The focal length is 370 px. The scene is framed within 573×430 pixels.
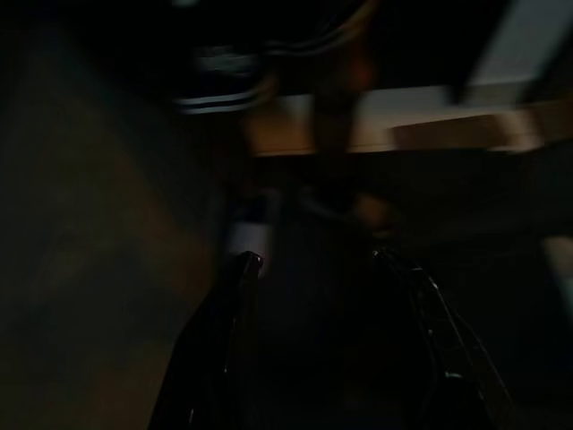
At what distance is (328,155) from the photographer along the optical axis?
90.5 centimetres

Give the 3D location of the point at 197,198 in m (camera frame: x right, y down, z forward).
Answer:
(-0.211, -0.033, 0.844)

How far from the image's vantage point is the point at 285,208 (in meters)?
0.935

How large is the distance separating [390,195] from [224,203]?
40.7cm

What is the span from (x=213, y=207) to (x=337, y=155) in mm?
329

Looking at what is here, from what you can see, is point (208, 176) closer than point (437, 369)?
No

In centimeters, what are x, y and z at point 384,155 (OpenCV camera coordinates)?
(23.4, -14.0, 89.4)

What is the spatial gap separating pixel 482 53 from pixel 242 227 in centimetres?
71.6

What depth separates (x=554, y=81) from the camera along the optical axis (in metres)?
0.890

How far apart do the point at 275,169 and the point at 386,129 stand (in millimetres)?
311

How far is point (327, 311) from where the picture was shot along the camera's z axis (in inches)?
33.07

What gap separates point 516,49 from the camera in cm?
85.3

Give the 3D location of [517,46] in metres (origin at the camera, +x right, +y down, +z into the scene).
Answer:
(0.532, -0.388, 0.848)

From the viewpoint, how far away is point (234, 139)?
3.134 ft

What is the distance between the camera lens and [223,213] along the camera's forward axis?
916mm

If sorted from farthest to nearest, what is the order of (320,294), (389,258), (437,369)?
(320,294) → (389,258) → (437,369)

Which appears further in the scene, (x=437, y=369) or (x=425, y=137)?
(x=425, y=137)

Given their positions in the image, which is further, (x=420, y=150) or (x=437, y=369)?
(x=420, y=150)

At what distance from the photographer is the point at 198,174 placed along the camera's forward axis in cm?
83.7

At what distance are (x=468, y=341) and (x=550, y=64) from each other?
1.060 meters

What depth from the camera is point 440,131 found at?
0.935 m

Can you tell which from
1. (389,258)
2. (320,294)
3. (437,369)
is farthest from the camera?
(320,294)
